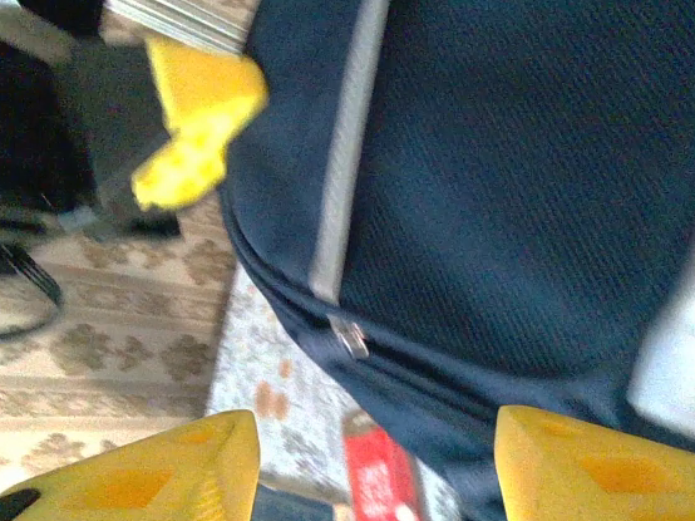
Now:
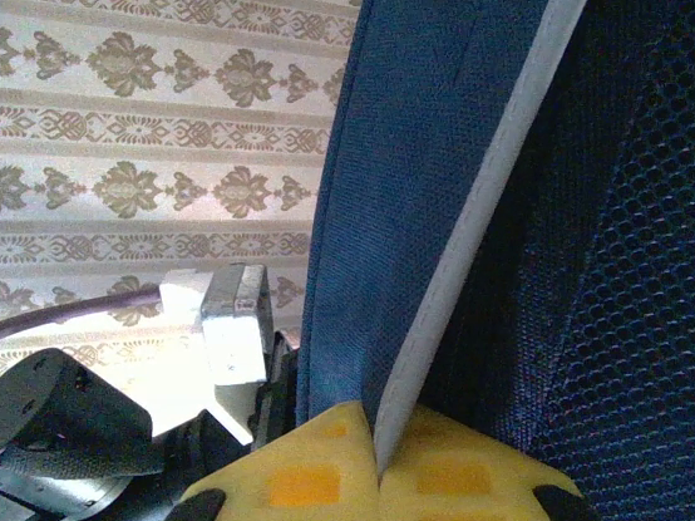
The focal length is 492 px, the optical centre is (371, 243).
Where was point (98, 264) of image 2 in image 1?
out of view
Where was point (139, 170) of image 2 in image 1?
hidden
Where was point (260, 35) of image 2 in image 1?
hidden
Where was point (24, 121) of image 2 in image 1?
out of view
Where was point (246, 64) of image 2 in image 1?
hidden
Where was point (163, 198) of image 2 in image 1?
hidden
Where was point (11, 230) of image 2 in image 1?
out of view
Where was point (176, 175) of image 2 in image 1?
hidden
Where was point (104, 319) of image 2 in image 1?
out of view
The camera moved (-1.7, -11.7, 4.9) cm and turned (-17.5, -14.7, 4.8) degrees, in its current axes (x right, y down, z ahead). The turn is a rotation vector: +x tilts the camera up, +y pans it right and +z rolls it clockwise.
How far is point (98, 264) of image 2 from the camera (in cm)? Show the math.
Same point in image 1: out of view, so can't triangulate
Estimated depth ≈ 58.8 cm
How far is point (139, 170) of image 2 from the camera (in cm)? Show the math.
Same point in image 1: hidden, so can't triangulate
Estimated depth ≈ 57.9 cm
